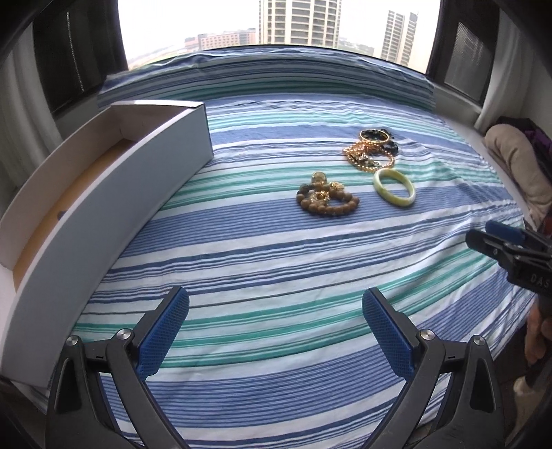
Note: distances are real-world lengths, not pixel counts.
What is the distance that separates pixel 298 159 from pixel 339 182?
81 millimetres

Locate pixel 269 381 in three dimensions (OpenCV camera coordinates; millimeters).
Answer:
(-4, 140, 159)

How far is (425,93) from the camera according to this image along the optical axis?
54.6 centimetres

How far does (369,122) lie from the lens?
43.4cm

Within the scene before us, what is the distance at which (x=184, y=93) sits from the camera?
0.47m

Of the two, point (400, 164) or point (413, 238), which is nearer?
point (413, 238)

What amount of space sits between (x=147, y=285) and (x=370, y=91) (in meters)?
0.77

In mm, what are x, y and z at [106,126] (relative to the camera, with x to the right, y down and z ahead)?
(-392, -237, 338)

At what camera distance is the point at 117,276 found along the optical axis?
0.684ft

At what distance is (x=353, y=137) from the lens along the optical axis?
38.9cm

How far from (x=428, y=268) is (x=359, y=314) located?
4.76 inches

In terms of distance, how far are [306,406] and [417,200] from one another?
0.33m

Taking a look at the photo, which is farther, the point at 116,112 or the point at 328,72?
the point at 328,72

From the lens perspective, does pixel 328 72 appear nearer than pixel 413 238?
No

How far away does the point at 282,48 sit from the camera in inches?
18.88

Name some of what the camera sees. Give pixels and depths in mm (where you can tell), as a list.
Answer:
- rolled cushion (262, 79): 498 mm
- long white open box (104, 193): 174 mm
- striped sheet (276, 263): 230 mm
- beige cushion (518, 166)
- pale green bangle (394, 187)

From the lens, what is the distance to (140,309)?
189 mm

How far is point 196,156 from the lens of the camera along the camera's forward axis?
295mm
